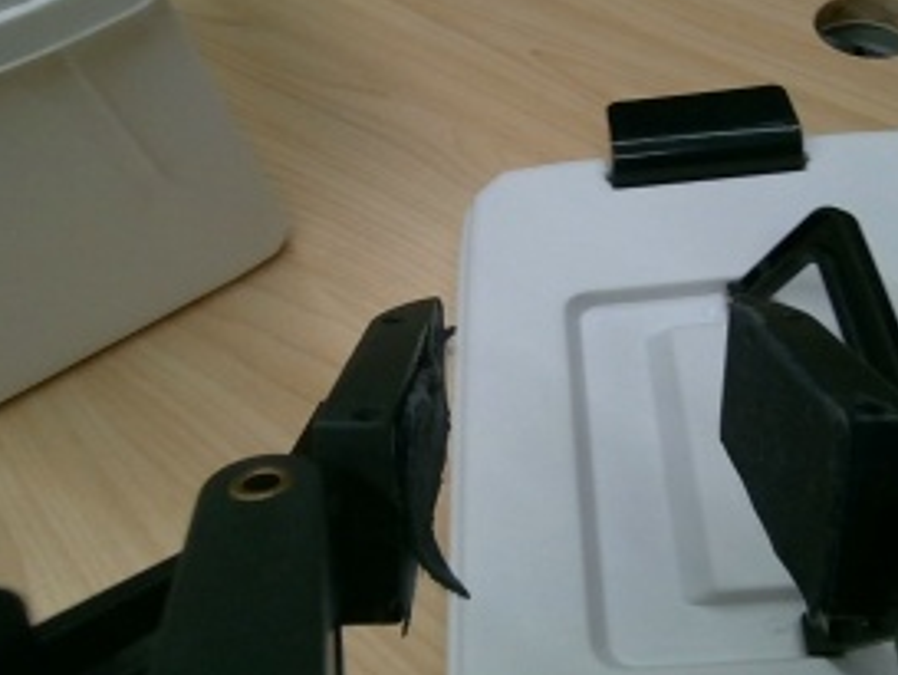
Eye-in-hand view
From the image, estimate how long the black latch seen at (x=702, y=136) really is. Reply in plain English.
Answer: Roughly 6.3 cm at its longest.
